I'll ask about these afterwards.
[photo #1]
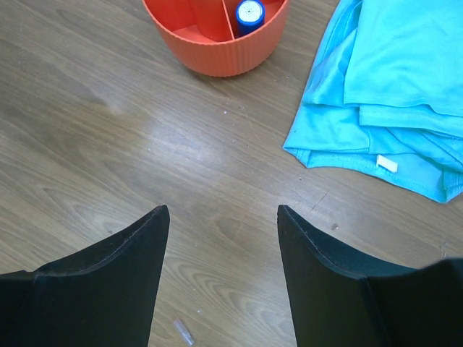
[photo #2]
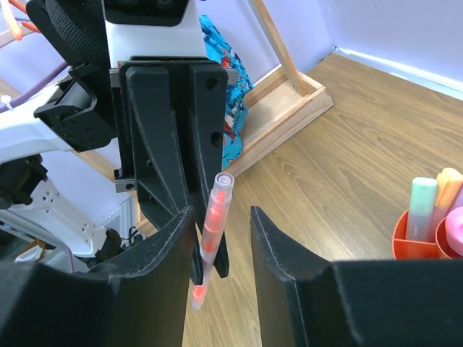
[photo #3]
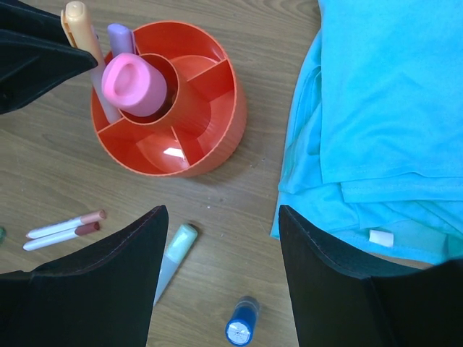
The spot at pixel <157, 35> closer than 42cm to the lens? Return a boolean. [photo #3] True
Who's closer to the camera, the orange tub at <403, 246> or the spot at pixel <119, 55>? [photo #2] The spot at pixel <119, 55>.
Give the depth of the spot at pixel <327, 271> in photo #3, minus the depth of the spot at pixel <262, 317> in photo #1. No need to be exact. -25cm.
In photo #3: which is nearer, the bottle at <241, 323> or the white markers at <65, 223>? The bottle.
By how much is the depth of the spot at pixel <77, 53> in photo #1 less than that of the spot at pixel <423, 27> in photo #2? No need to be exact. 15cm.
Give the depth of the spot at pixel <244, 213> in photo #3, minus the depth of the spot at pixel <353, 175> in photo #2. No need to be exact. -19cm.
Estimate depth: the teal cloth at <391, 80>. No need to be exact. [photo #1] Roughly 32cm.
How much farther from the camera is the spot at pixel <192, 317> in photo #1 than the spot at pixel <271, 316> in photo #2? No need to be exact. 26cm.
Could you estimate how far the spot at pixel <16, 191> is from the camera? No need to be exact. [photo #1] Roughly 36cm.
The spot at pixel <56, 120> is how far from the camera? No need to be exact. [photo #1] Roughly 36cm.
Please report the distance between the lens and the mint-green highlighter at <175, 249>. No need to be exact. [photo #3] Roughly 34cm.
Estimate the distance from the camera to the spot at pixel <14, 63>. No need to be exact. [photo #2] Roughly 63cm.
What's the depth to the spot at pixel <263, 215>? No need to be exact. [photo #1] Roughly 33cm.
